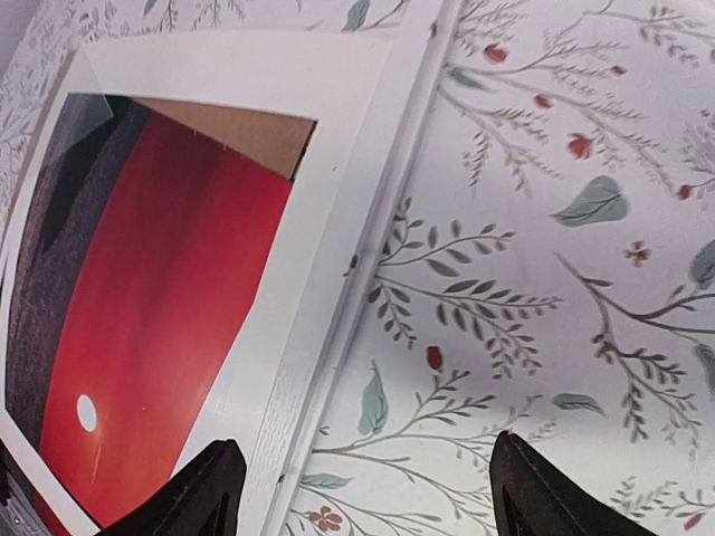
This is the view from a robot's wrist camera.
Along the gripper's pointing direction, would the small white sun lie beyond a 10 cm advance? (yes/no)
no
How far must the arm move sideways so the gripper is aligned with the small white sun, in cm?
left by 18.5 cm
